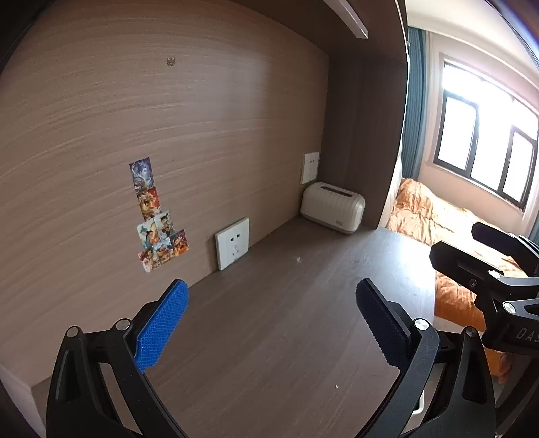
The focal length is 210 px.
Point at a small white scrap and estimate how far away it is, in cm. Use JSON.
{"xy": [336, 386], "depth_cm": 21.1}
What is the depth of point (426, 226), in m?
1.170
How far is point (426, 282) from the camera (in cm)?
38.3
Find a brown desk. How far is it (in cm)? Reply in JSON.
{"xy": [270, 337], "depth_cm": 28.6}
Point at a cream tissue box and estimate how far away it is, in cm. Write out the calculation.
Pixel: (333, 211)
Endpoints: (302, 197), (362, 217)
Apparent size = √((362 - 302)² + (217 - 197)²) = 63 px
Actual size ≈ 17.5 cm
Distance = focal length · actual size / apparent size = 210 · 17.5 / 63 = 58.3 cm
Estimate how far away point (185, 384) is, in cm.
20.2
